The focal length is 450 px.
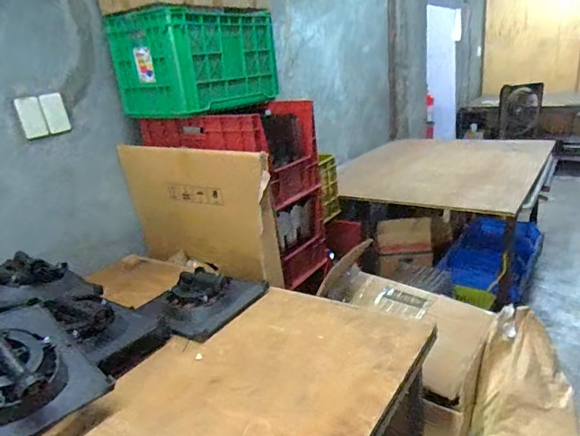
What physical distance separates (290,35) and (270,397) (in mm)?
1869

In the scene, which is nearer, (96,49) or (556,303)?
(96,49)

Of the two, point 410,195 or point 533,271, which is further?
point 533,271

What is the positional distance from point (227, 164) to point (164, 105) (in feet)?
0.95

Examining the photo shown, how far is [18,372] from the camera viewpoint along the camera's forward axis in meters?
0.79

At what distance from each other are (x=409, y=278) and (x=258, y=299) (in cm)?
109.9

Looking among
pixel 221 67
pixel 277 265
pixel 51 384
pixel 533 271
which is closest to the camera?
pixel 51 384

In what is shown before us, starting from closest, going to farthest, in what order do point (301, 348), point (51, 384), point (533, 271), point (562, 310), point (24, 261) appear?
1. point (51, 384)
2. point (301, 348)
3. point (24, 261)
4. point (562, 310)
5. point (533, 271)

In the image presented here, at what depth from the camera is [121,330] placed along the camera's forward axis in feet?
3.46

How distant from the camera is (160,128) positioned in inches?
64.62

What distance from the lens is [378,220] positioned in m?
2.31

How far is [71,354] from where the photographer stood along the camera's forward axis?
922mm

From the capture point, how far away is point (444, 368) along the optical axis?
1294mm

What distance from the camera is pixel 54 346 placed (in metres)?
0.90

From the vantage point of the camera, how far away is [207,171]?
55.37 inches

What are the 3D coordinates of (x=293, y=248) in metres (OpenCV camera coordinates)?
(0.017, 0.111, 1.628)

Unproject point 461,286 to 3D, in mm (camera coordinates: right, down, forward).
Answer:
(800, 319, 2034)

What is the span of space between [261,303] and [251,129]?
0.50 meters

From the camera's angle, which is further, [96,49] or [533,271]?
[533,271]

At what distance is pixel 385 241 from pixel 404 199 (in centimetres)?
24.2

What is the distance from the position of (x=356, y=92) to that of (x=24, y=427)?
8.073 ft

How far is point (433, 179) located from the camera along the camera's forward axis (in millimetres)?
2353

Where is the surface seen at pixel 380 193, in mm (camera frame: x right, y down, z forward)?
(475, -127, 2320)
